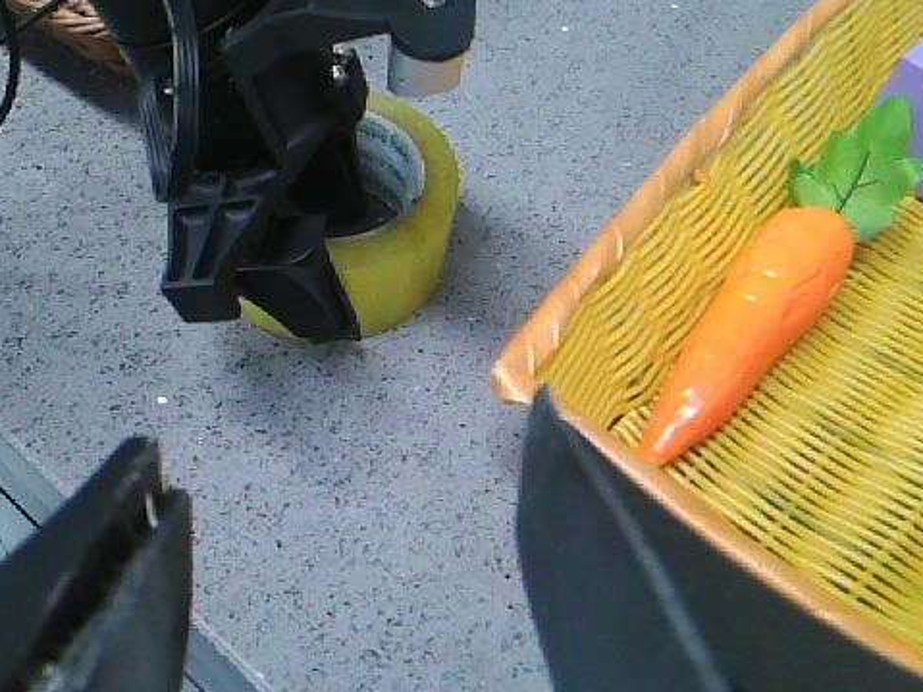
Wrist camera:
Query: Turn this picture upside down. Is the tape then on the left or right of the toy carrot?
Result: right
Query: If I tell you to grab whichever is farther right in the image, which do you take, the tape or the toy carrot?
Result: the toy carrot
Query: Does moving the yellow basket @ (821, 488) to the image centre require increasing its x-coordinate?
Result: no
